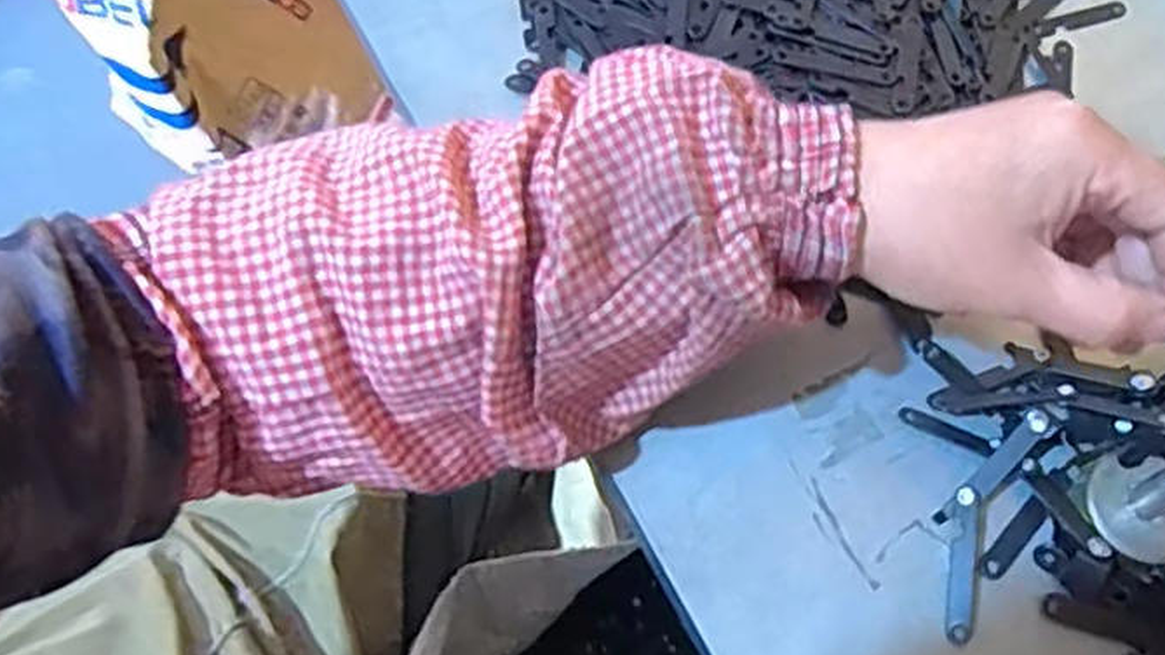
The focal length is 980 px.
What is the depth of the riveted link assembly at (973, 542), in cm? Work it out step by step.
Opposite edges: (1039, 409), (948, 640)
True span ~ 8.7 cm
Span in the image = sqrt((1039 - 948)**2 + (640 - 409)**2) = 248 px
Distance = focal length * true span / span in the image = 980 * 8.7 / 248 = 34.4 cm
